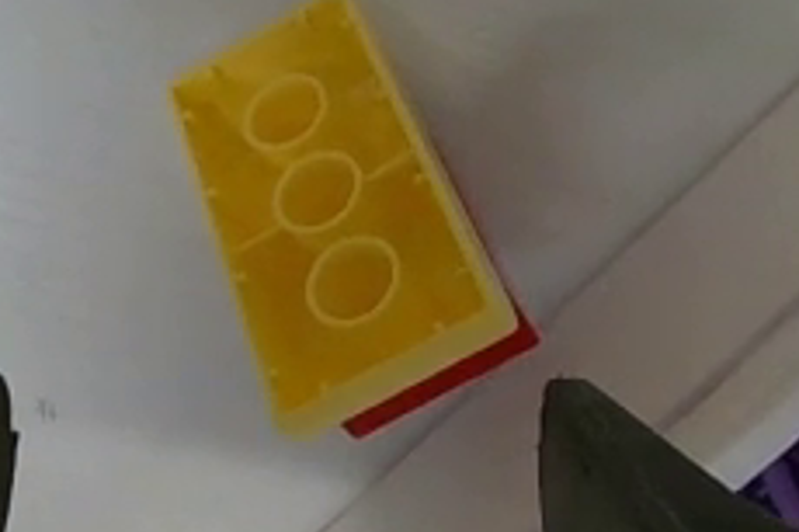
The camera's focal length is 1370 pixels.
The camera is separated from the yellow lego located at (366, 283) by 17.3 cm.
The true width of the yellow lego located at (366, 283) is 3.1 cm.
